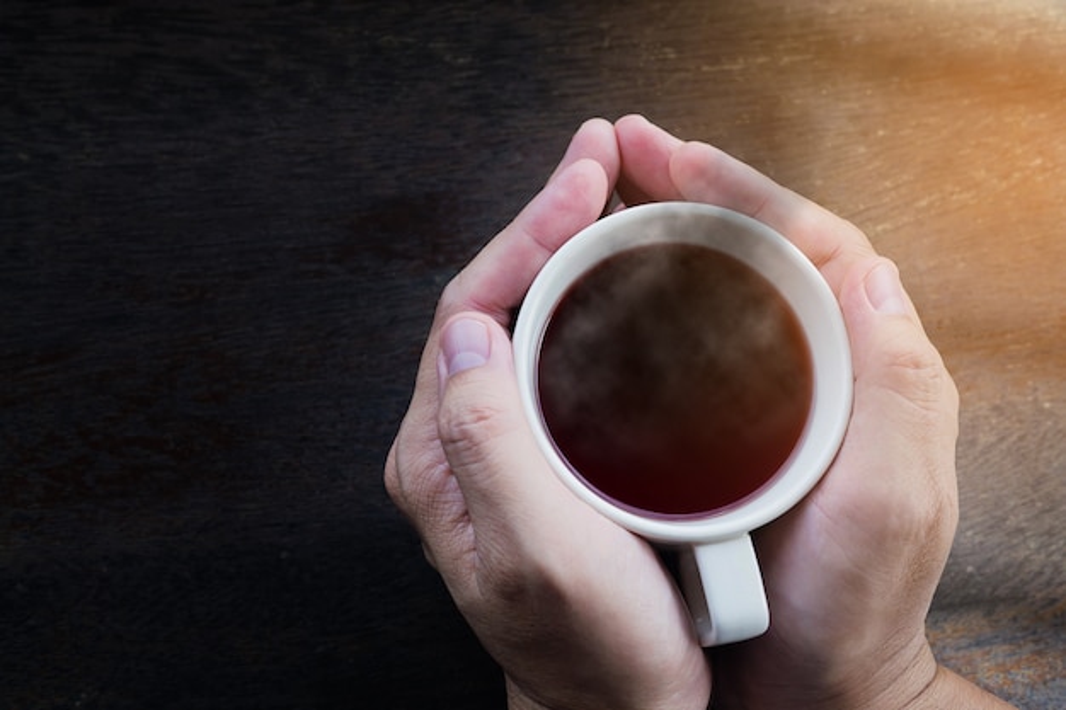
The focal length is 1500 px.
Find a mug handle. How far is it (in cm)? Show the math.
Location: (724, 589)
Opposite edges: (712, 543), (736, 641)
Size in pixels = √((736 - 712)² + (641 - 543)²) = 101 px
True size ≈ 2.6 cm
Distance from the camera = focal length · true size / size in pixels = 1500 · 2.6 / 101 = 38.6 cm
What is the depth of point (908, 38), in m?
0.51
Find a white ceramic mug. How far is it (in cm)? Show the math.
Location: (818, 441)
Opposite edges: (668, 203), (753, 635)
Size in pixels = √((753 - 668)² + (635 - 203)²) = 440 px
True size ≈ 12.1 cm
Distance from the camera = focal length · true size / size in pixels = 1500 · 12.1 / 440 = 41.2 cm
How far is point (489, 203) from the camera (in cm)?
50.9
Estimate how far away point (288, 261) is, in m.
0.51
